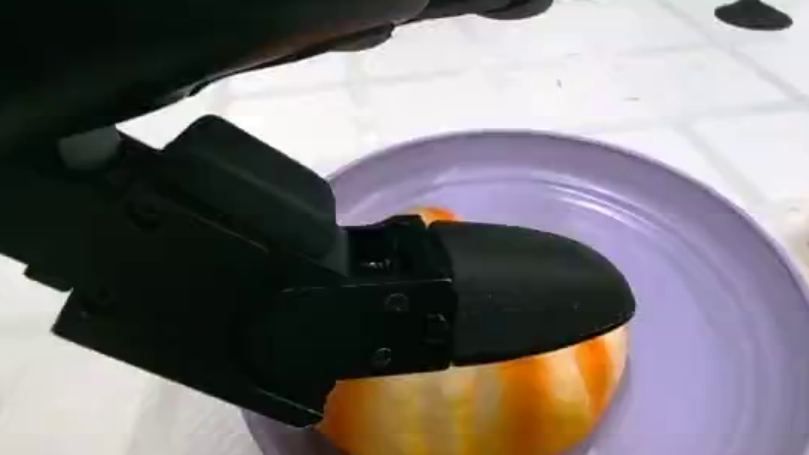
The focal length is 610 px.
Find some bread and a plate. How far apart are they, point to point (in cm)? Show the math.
Bread: at (472, 417), depth ≈ 16.7 cm
Plate: at (724, 304), depth ≈ 23.3 cm
Gap across the image ≈ 10.3 cm
Depth gap = 23.3 − 16.7 = 6.6 cm
Straight-line distance = √(gap across the image² + depth gap²) = √(10.3² + 6.6²) = 12.2 cm
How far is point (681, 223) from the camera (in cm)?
26.5
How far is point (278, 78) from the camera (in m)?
0.415
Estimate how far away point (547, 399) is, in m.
0.173
